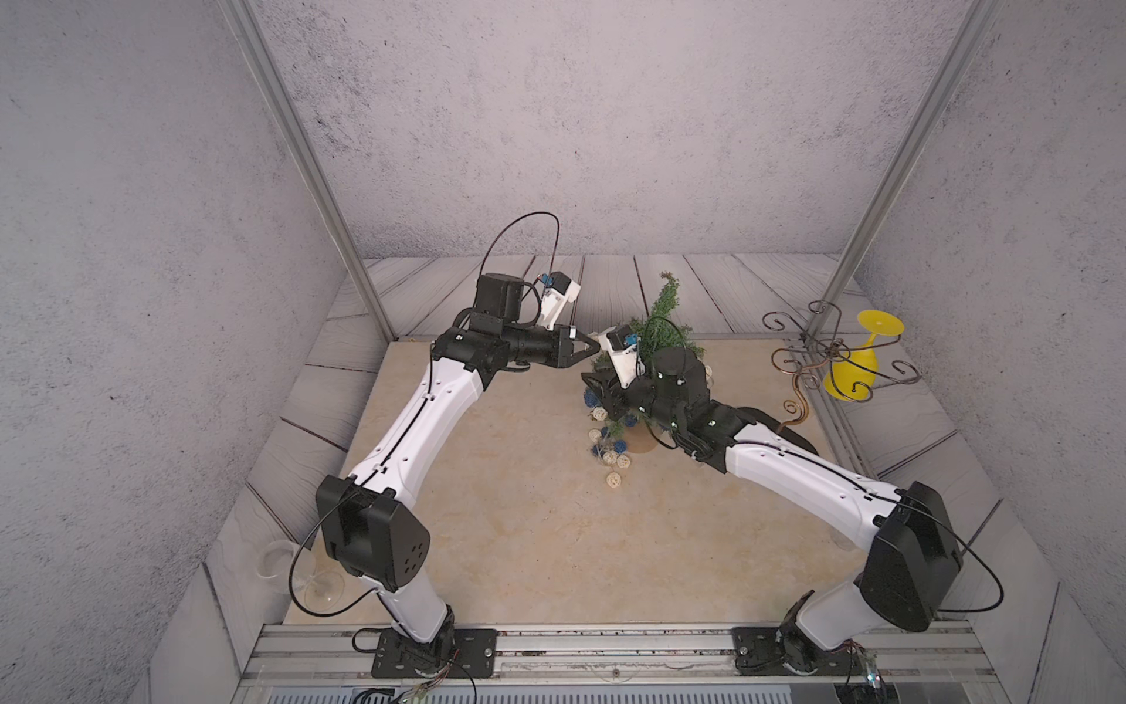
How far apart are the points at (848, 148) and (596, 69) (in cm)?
53.0
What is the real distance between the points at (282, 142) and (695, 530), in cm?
109.5
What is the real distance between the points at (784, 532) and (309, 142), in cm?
122.4
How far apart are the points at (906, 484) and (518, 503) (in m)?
0.810
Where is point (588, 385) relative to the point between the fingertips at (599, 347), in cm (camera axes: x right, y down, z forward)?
-1.9, 6.5, 0.7
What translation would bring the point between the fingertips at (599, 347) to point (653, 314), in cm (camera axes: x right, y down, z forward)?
9.2, -5.6, 1.0
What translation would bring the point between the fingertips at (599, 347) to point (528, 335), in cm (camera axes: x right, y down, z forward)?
-11.1, -1.3, -8.5
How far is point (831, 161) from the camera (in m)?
0.916
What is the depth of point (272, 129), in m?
0.810
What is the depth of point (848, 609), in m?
0.542
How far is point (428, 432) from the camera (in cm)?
49.4
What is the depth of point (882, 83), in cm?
80.5
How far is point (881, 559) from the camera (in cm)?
43.1
